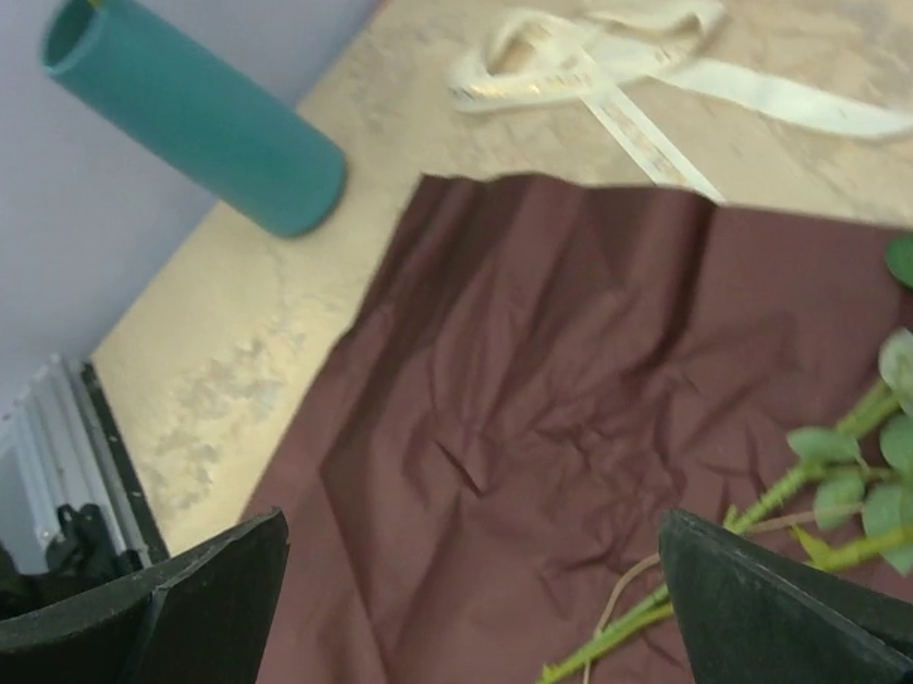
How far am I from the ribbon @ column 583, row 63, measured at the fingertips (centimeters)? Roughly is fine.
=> 43
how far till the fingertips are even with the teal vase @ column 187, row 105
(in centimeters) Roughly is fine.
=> 37
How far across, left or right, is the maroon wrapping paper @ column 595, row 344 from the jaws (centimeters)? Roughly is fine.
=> right by 7
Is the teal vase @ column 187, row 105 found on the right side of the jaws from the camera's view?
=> No
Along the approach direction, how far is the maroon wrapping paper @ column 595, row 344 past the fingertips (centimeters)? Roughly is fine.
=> 22
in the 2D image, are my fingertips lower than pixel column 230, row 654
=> No
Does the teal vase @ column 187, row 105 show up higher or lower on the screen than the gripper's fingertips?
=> Higher
